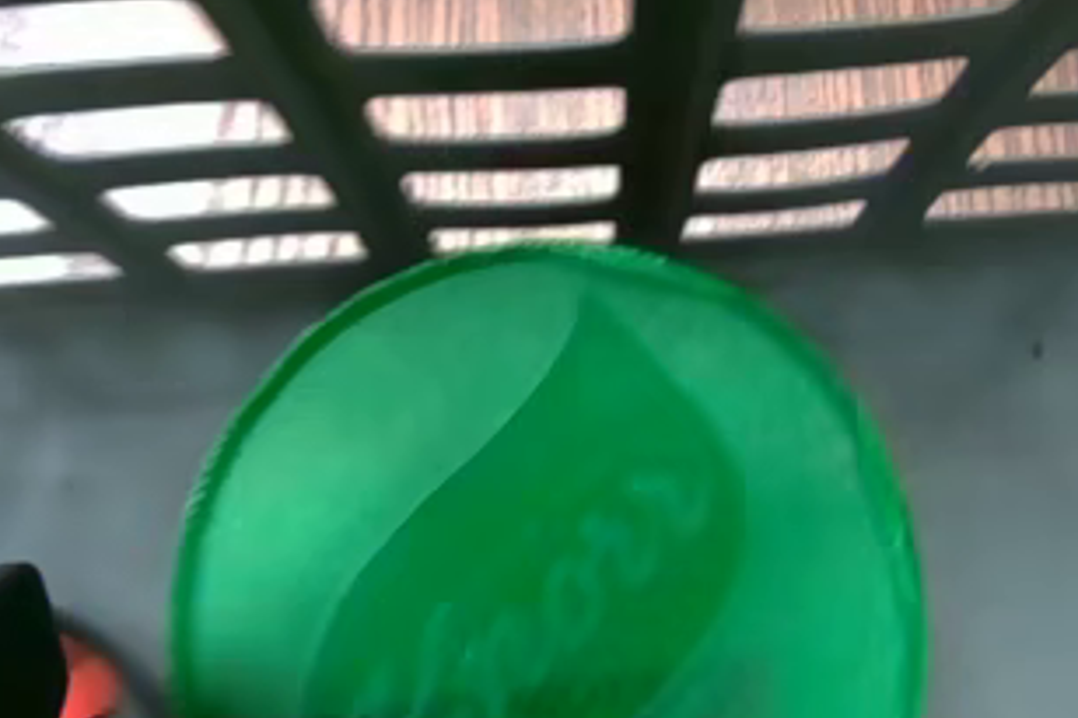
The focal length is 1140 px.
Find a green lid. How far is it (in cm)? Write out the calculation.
Location: (551, 639)
Endpoints: (183, 551), (911, 551)
Size in the image = 911 − 183 = 728 px
True size ≈ 6.5 cm
Distance = focal length × true size / size in the image = 1140 × 6.5 / 728 = 10.2 cm
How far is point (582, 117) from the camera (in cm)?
12.4
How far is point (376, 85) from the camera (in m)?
0.113
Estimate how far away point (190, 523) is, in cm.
10.2
